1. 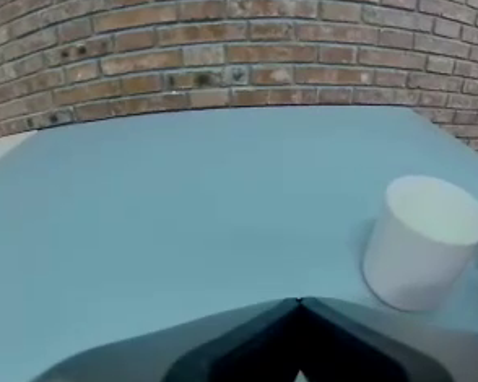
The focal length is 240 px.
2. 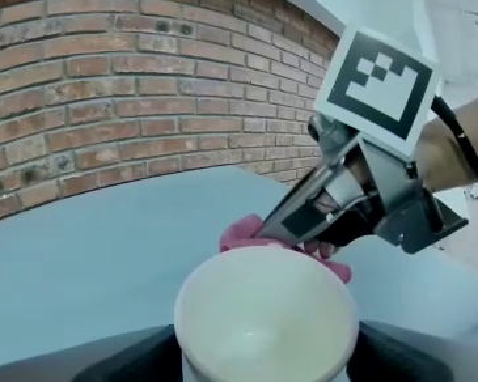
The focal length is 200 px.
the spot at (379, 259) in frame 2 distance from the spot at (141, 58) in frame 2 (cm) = 66.8
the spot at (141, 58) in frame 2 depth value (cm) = 45.2
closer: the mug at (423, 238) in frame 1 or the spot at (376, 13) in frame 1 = mug at (423, 238) in frame 1
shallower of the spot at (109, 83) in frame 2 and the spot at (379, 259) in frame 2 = spot at (379, 259) in frame 2
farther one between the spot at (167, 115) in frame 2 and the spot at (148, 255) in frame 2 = spot at (167, 115) in frame 2
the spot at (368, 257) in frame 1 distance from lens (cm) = 19.5
